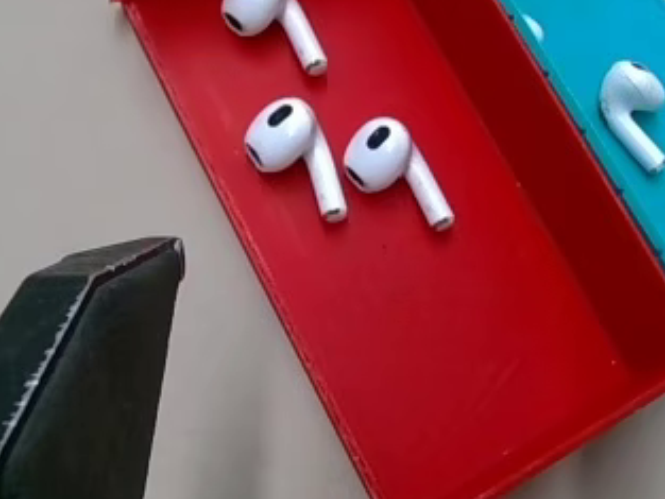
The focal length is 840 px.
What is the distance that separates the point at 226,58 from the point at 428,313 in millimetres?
80

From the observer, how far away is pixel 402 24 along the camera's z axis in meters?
0.222

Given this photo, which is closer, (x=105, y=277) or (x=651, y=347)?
(x=105, y=277)

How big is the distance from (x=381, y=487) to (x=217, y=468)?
0.034 metres

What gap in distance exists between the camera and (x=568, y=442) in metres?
0.164

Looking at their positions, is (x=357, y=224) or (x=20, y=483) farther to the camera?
(x=357, y=224)

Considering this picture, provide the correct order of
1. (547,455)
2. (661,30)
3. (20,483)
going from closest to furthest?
(20,483) < (547,455) < (661,30)

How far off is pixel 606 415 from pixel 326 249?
7.1 centimetres

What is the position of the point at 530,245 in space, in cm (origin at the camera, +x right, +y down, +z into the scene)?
(4.9, -0.1, 20.5)

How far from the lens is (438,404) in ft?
0.614

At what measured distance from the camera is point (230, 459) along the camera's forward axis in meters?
0.176

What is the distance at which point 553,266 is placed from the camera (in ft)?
0.669

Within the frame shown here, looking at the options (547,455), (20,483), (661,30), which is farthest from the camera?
(661,30)

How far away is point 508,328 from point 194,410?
2.90 inches

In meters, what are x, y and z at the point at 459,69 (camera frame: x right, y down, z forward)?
(0.033, -0.047, 0.216)

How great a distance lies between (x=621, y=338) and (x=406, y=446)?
0.190 feet

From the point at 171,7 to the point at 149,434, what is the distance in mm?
144

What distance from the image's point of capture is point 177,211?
0.193 m

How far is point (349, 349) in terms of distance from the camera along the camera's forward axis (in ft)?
0.617

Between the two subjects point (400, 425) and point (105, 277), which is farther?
point (400, 425)

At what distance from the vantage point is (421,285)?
19.6 centimetres

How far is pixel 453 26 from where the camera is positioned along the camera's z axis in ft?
0.696

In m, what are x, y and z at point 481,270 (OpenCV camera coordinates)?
(0.036, 0.005, 0.200)
